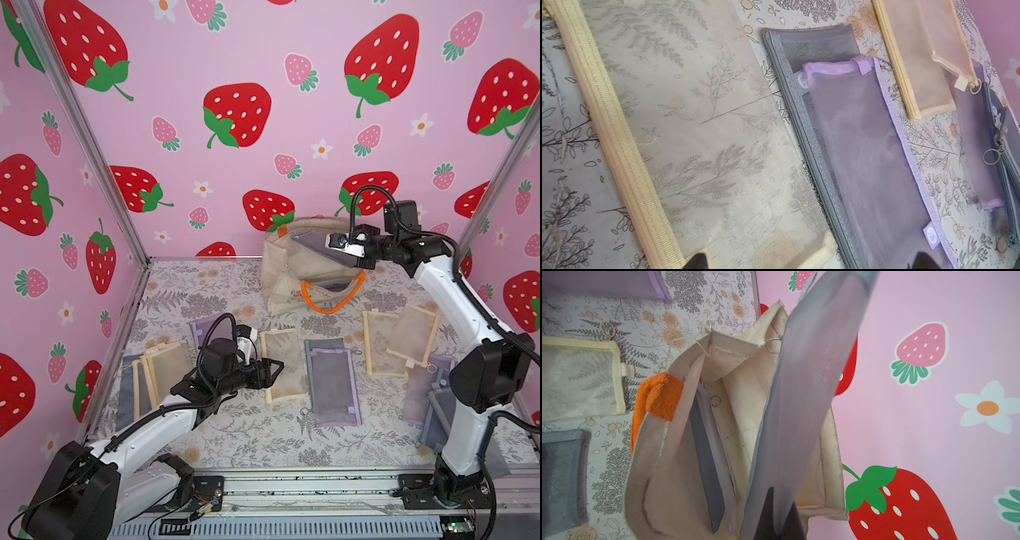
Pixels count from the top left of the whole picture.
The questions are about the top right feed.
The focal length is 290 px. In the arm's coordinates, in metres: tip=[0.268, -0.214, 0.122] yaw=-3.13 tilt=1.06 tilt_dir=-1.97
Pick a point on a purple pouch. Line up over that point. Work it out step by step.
Purple pouch: at (862, 154)
Going straight down, the gripper lands at: (707, 256)
Offset right in the image ~ 0.135 m
Offset up in the image ~ 0.081 m
Image right, in the arm's axes = (cos(yaw), sin(yaw)) = (cos(-3.13), sin(-3.13)) = (-1.000, -0.012)
Image up, in the arm's axes = (-sin(yaw), cos(yaw)) = (0.012, -1.000)
Move = offset right * image right + offset up * image up = 0.135 * (-1.000, -0.012) + 0.081 * (0.012, -1.000) = (-0.134, -0.083) m
Goal = tip + move = (0.268, -0.214) + (-0.134, -0.083) = (0.134, -0.297) m
Length of the move = sqrt((-0.134)**2 + (-0.083)**2) = 0.158 m
Lined up before the move (within 0.02 m)? 0.158 >= 0.02, so no
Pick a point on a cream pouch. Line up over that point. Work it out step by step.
Cream pouch: at (688, 121)
Going straight down, the gripper lands at: (707, 256)
Offset right in the image ~ -0.027 m
Offset up in the image ~ 0.077 m
Image right, in the arm's axes = (cos(yaw), sin(yaw)) = (cos(-3.13), sin(-3.13)) = (-1.000, -0.012)
Image up, in the arm's axes = (-sin(yaw), cos(yaw)) = (0.012, -1.000)
Move = offset right * image right + offset up * image up = -0.027 * (-1.000, -0.012) + 0.077 * (0.012, -1.000) = (0.028, -0.077) m
Goal = tip + move = (0.268, -0.214) + (0.028, -0.077) = (0.296, -0.291) m
Length of the move = sqrt(0.028**2 + (-0.077)**2) = 0.082 m
Lined up before the move (within 0.02 m)? 0.082 >= 0.02, so no
